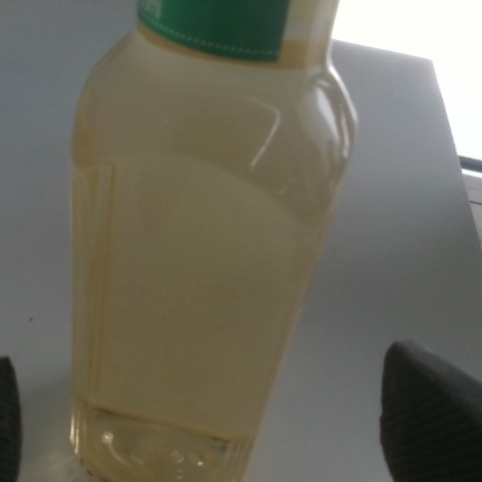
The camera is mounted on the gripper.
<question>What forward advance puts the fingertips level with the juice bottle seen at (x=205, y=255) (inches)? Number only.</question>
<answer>1.0</answer>
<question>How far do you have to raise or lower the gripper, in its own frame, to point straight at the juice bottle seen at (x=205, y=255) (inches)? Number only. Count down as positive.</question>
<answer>-0.8</answer>
